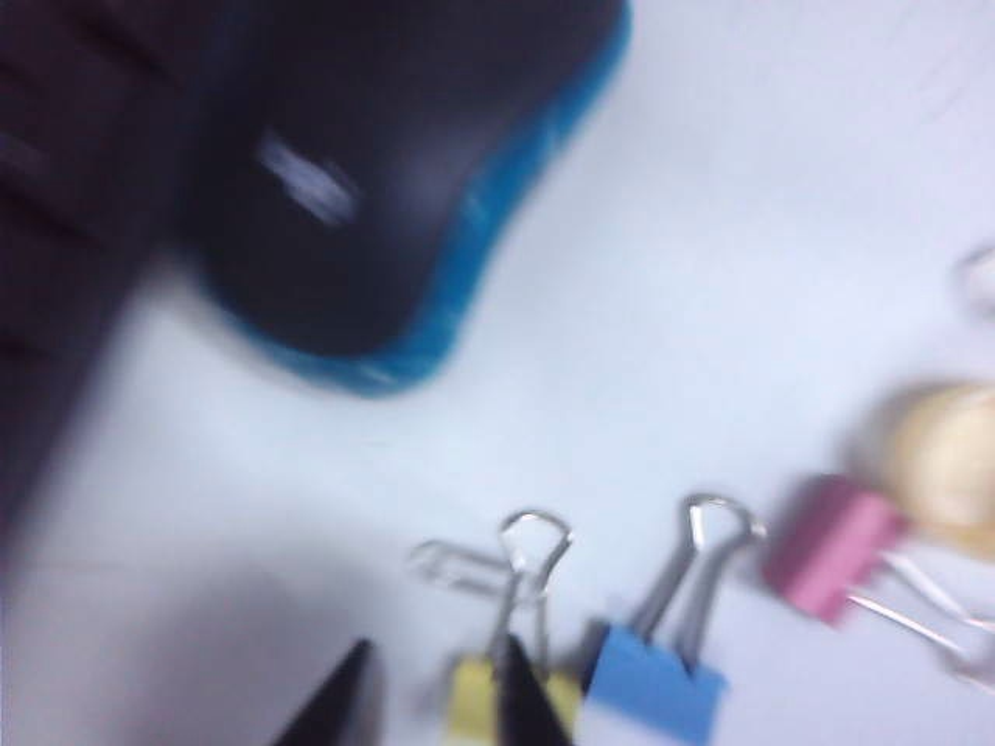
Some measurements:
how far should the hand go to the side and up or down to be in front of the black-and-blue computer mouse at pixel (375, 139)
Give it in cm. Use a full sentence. The planar move that aligns the end effector with the black-and-blue computer mouse is 1.1 centimeters left and 5.9 centimeters up.
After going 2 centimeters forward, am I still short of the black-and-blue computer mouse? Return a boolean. true
